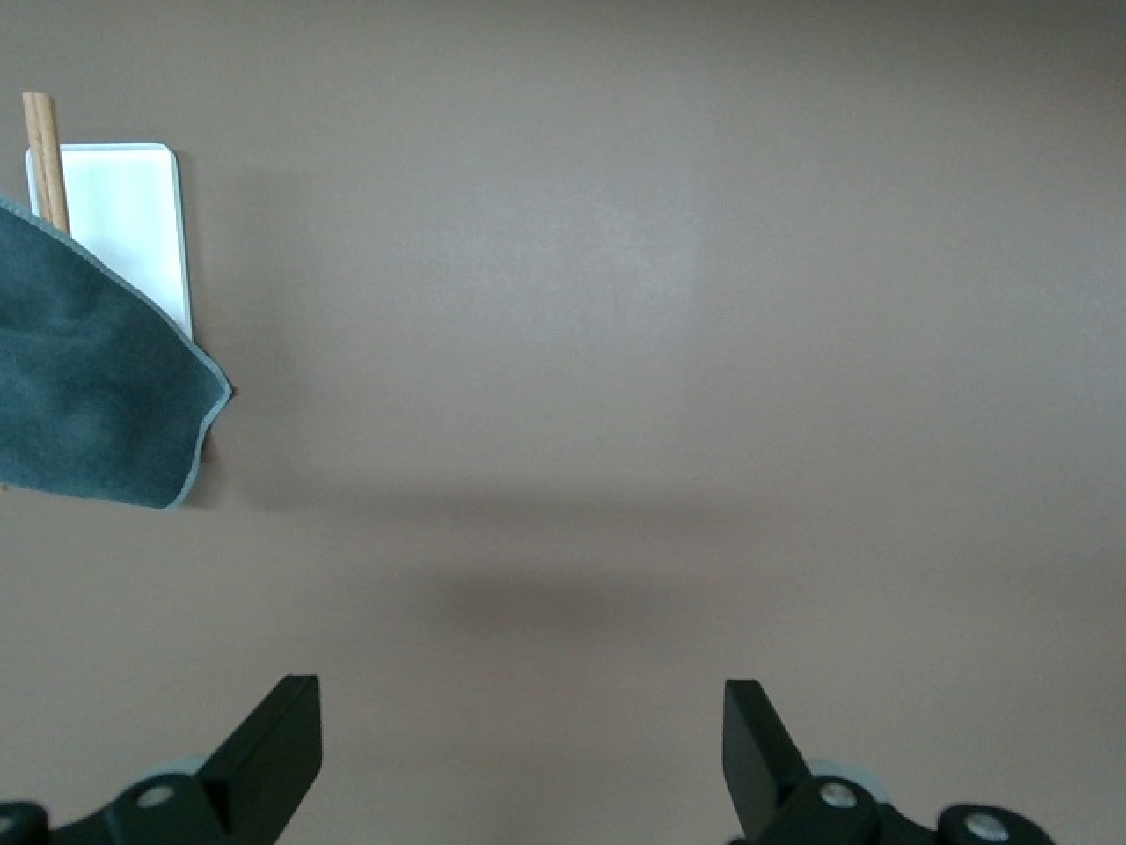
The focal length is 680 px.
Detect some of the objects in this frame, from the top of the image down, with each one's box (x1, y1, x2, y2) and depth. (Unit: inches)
1. wooden stick: [23, 92, 70, 234]; 15.9 in
2. white plastic tray: [62, 143, 192, 336]; 19.7 in
3. teal cloth: [0, 197, 232, 509]; 17.0 in

